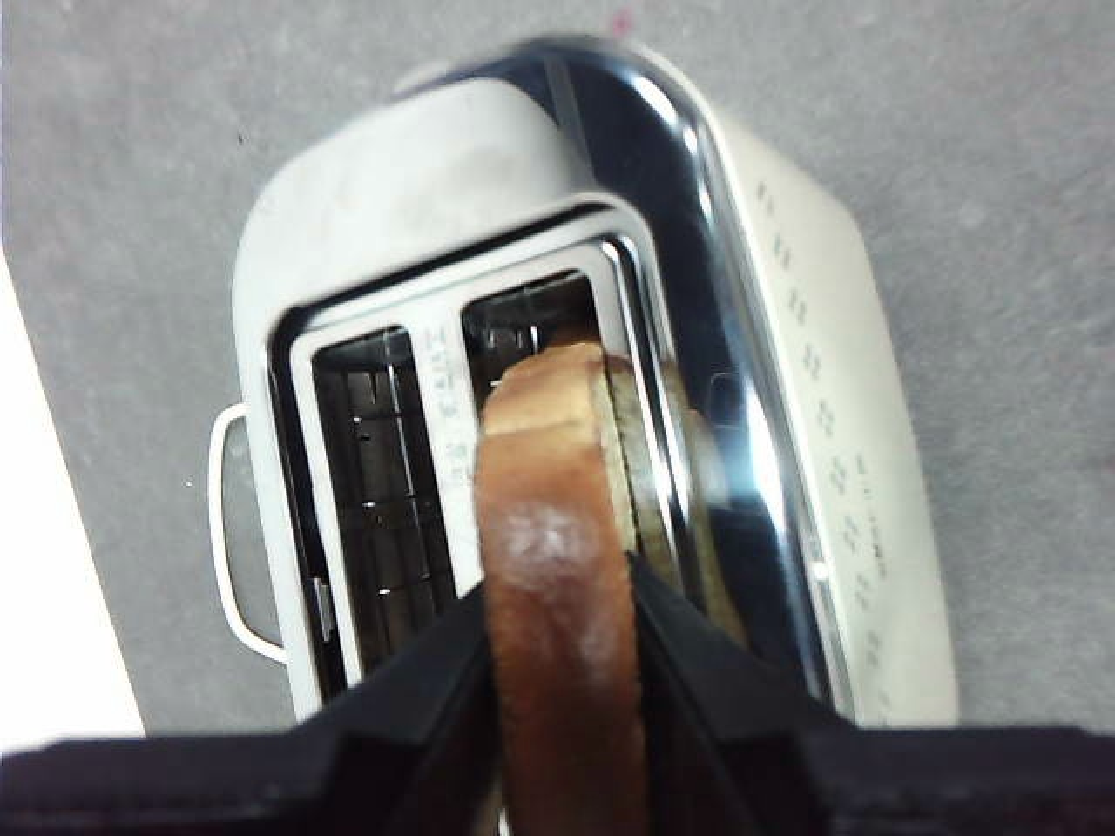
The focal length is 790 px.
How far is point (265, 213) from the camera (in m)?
0.219
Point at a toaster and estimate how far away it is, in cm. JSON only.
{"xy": [544, 190], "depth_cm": 17.2}
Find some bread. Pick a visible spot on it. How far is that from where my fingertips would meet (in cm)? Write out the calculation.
Where the fingertips would meet: pixel (570, 578), depth ≈ 13.3 cm
Bread: pixel (551, 483), depth ≈ 9.3 cm
Ahead = object depth − fingertip depth = 9.3 − 13.3 = -4.0 cm
Right of the fingertips ≈ -0.2 cm
Down from the fingertips ≈ -1.9 cm
Straight-line distance = √(ahead² + right² + down²) = √((-4.0)² + (-0.2)² + (-1.9)²) = 4.4 cm
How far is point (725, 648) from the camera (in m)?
0.095
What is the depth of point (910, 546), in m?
0.240
